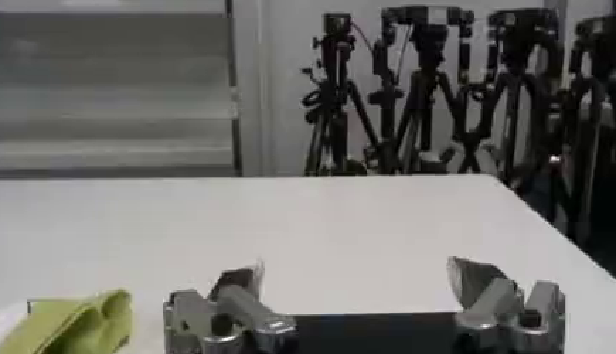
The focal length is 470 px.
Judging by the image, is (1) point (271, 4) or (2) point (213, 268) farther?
(1) point (271, 4)

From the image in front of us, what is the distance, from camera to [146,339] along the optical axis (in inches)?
14.64

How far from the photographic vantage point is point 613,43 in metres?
1.255

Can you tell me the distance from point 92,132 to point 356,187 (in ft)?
3.183

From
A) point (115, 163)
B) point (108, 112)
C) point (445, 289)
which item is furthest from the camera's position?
point (108, 112)

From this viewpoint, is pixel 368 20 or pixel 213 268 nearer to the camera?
pixel 213 268

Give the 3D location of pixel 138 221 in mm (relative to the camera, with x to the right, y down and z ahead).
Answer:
(-209, 55, 602)

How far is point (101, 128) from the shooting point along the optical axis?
144.1 centimetres

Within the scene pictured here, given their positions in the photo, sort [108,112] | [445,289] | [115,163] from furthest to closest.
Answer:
1. [108,112]
2. [115,163]
3. [445,289]

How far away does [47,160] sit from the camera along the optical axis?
120.7 centimetres

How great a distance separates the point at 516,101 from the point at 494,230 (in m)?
0.900

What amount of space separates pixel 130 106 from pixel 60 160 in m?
0.393

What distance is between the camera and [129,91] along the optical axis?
153.5cm

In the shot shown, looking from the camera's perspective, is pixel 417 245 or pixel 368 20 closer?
pixel 417 245

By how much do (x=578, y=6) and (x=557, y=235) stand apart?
152.8cm

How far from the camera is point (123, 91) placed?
153.4 centimetres

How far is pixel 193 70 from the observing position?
1.516 meters

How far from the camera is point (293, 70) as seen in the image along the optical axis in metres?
1.708

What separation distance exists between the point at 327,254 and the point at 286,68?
1.293 metres

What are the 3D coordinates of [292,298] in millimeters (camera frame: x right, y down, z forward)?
(-13, 107, 419)

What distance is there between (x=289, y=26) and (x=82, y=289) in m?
1.393

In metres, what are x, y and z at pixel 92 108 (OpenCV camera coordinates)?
(-0.680, -0.219, 1.550)

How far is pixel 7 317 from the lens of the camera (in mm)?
394
